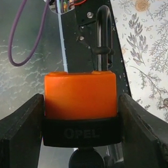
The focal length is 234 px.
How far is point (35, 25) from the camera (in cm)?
58.4
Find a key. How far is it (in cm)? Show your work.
Position in the image: (84, 167)
Endpoints: (68, 167), (105, 167)
Apparent span = 105 − 68 = 37 px
Real span ≈ 2.2 cm
Depth = focal length × real span ÷ apparent span = 234 × 2.2 ÷ 37 = 13.9 cm
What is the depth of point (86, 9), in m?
0.52
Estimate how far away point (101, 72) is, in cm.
13.9
